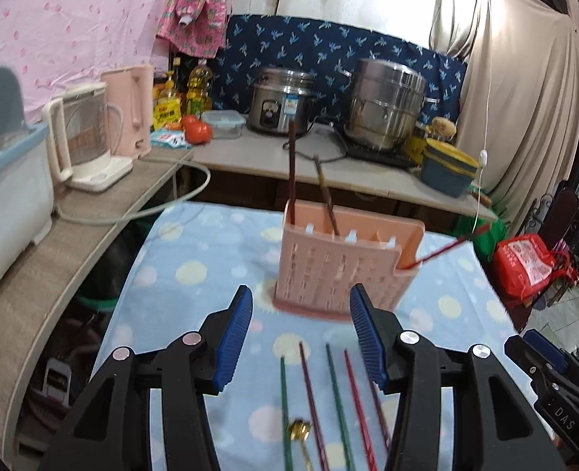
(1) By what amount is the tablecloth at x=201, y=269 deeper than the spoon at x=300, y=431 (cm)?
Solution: Depth difference is 18.3 cm.
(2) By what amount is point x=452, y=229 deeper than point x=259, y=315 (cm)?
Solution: Depth difference is 54.9 cm.
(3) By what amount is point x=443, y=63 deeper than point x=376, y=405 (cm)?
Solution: Depth difference is 58.7 cm.
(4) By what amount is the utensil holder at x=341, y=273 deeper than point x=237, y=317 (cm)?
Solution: Depth difference is 20.2 cm.
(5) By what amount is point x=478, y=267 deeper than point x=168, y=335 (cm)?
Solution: Depth difference is 20.8 cm.
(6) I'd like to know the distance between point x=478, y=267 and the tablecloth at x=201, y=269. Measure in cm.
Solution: About 62.2 cm apart.
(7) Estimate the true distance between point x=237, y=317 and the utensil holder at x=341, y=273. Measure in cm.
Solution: That's roughly 21.8 cm.
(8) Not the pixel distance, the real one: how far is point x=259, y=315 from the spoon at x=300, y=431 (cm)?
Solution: Close to 17.2 cm.
